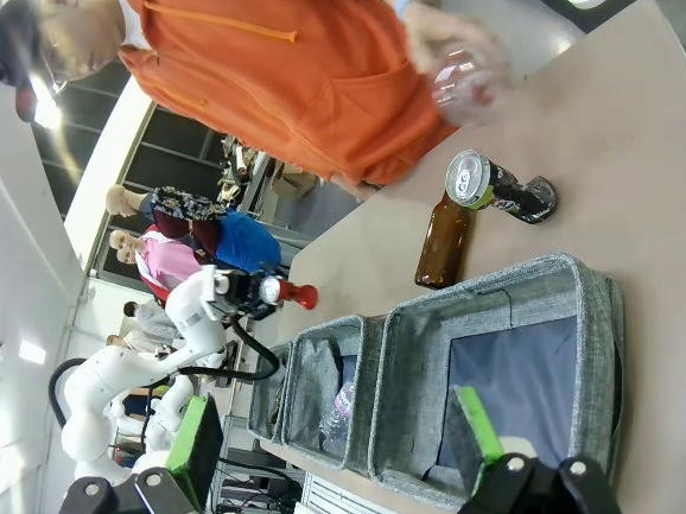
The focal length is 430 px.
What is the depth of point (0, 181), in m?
2.328
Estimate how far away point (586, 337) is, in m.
0.273
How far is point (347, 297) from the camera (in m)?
0.905
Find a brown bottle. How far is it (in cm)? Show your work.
Location: (446, 236)
Edges: (426, 237), (464, 247)
Size in pixels = sqrt((464 - 426)^2 + (247 - 237)^2) = 39 px
Real size ≈ 5.4 cm
Depth = focal length * real size / size in pixels = 430 * 5.4 / 39 = 59.5 cm
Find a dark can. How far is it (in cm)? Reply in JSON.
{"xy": [478, 184], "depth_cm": 38.7}
